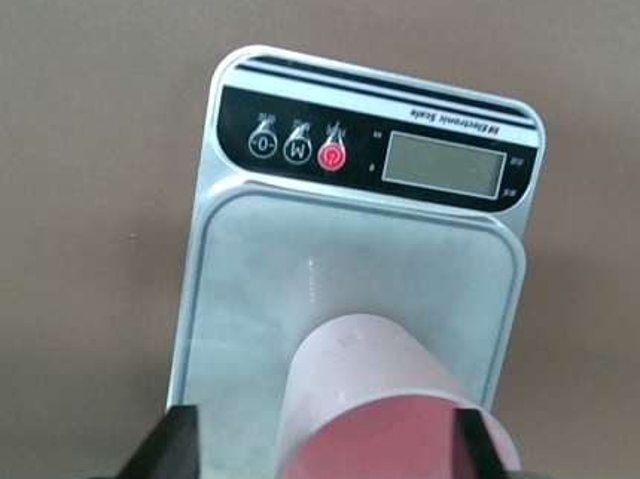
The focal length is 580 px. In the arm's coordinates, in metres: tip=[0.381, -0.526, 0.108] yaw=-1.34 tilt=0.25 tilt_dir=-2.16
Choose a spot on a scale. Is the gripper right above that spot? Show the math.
Scale: at (357, 283)
Going straight down, the gripper lands at: (317, 390)
Error right in the image ≈ 0.023 m
Error up in the image ≈ 0.011 m
Image right, in the arm's axes = (cos(yaw), sin(yaw)) = (cos(-1.34), sin(-1.34)) = (0.229, -0.973)
Image up, in the arm's axes = (-sin(yaw), cos(yaw)) = (0.973, 0.229)
Move = error right × image right + error up × image up = 0.023 × (0.229, -0.973) + 0.011 × (0.973, 0.229) = (0.016, -0.020) m
Goal = tip + move = (0.381, -0.526) + (0.016, -0.020) = (0.397, -0.546) m
Length of the move = √(0.016² + (-0.020)²) = 0.026 m
Lined up (within 0.02 m)? 0.026 ≥ 0.02, so no
